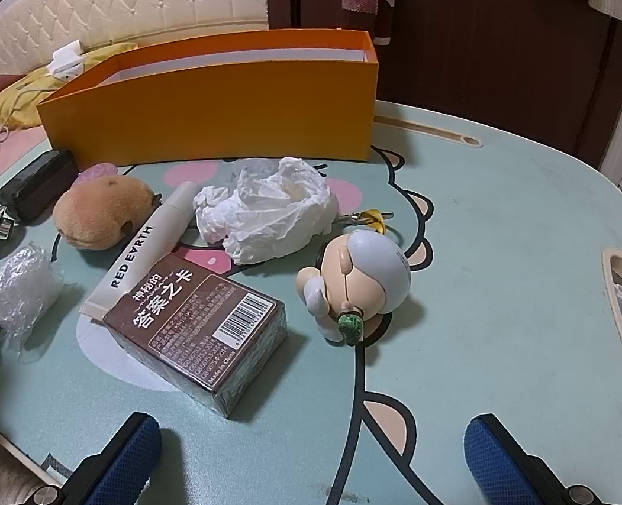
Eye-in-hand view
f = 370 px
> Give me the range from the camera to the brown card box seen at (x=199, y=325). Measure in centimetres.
11.4 centimetres
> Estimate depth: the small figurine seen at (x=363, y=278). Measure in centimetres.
12.0 centimetres
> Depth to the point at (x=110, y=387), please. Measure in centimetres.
11.6 centimetres
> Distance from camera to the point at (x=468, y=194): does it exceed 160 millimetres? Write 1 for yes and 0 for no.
1
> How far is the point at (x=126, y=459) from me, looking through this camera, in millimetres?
78 millimetres
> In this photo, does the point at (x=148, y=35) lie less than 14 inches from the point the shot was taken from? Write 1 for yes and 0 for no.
0
